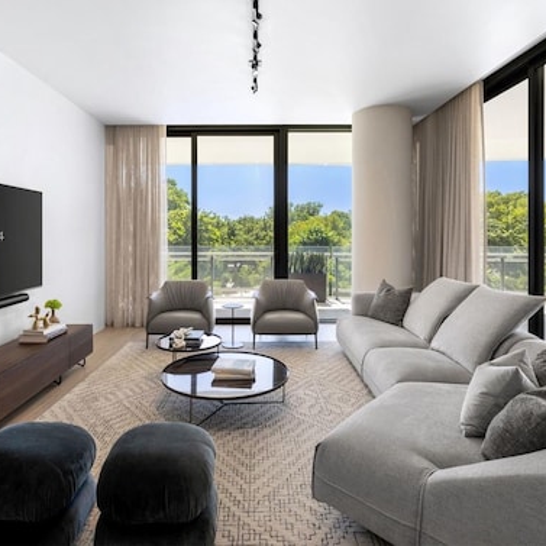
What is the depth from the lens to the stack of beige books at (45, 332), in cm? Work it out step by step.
Opposite edges: (18, 341), (67, 328)
True span across the line of sight ≈ 42.1 cm
Span in pixels = √((67 − 18)² + (341 − 328)²) = 51 px
Focal length ≈ 410 px
Distance = focal length × true span ÷ span in pixels = 410 × 42.1 ÷ 51 = 338.5 cm
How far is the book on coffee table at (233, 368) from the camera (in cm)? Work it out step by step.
Opposite edges: (211, 369), (255, 369)
True span across the line of sight ≈ 31.1 cm
Span in pixels = 255 − 211 = 44 px
Distance = focal length × true span ÷ span in pixels = 410 × 31.1 ÷ 44 = 289.8 cm
